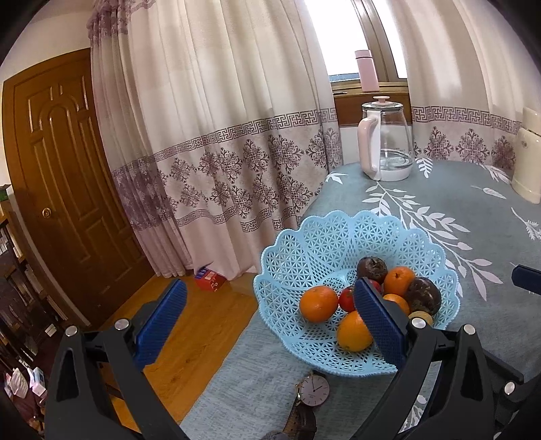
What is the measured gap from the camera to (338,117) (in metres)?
0.628

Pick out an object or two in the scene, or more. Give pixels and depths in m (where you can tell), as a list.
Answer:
- red box (210, 279): 1.245 m
- light blue lattice basket (304, 244): 0.261 m
- glass kettle (385, 142)
- wristwatch (312, 389): 0.132 m

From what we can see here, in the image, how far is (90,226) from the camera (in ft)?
3.584

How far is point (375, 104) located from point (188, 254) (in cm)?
138.6

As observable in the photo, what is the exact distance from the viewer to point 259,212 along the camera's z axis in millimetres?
902

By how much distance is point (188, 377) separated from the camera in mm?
759

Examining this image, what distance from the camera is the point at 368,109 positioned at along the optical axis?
39.5cm

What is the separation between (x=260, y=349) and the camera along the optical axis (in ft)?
0.630

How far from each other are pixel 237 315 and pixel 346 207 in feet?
3.079

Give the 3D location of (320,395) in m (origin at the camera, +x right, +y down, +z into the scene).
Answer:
(0.045, 0.150, 0.129)

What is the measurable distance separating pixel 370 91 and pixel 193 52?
71.7 cm

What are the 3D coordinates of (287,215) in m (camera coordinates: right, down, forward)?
(0.081, -0.029, 0.860)

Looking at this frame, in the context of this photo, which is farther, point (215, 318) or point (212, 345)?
point (215, 318)

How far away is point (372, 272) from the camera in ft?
0.696

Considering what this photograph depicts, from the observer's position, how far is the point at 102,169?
3.757 ft

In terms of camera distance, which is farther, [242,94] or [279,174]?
[279,174]

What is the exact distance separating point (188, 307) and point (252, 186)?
88.9cm

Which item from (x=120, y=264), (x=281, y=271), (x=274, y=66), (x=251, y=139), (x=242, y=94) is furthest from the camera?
(x=120, y=264)
